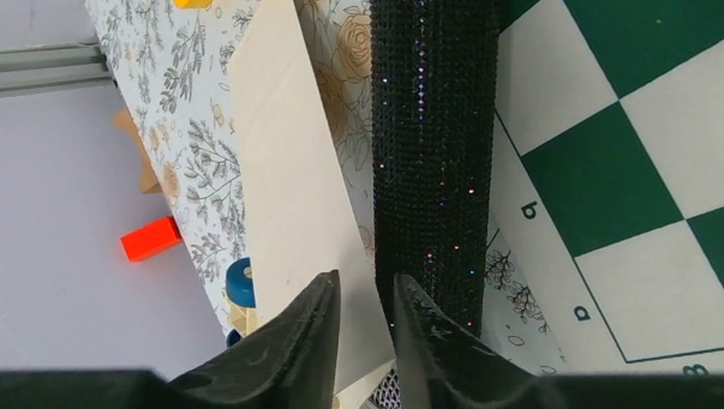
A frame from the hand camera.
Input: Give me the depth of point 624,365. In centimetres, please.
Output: 16.2 cm
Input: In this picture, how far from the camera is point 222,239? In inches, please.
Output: 14.7 in
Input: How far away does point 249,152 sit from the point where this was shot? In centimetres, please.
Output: 24.2 cm
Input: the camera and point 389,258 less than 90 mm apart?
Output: no
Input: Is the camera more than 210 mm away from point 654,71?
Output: no
